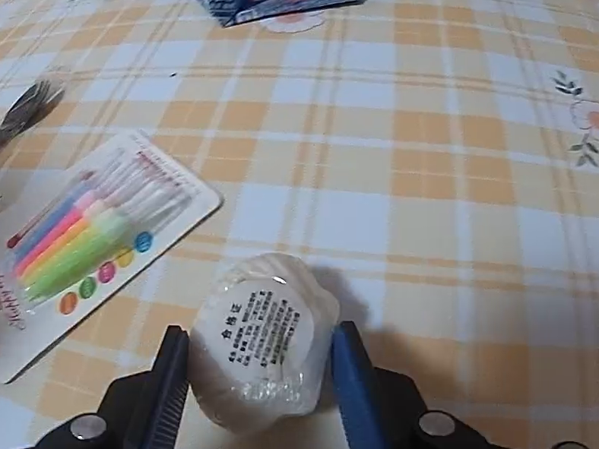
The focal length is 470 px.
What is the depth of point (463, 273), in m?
0.15
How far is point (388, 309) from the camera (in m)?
0.14
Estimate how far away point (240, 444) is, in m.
0.12
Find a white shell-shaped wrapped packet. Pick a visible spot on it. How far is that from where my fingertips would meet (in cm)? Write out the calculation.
Where the fingertips would meet: pixel (265, 353), depth ≈ 12.9 cm
White shell-shaped wrapped packet: pixel (261, 300), depth ≈ 12.2 cm
Ahead = object depth - fingertip depth = 12.2 - 12.9 = -0.7 cm
Right of the fingertips ≈ -0.1 cm
Down from the fingertips ≈ -1.7 cm
Total distance = sqrt(ahead^2 + right^2 + down^2) = sqrt((-0.7)^2 + (-0.1)^2 + (-1.7)^2) = 1.8 cm
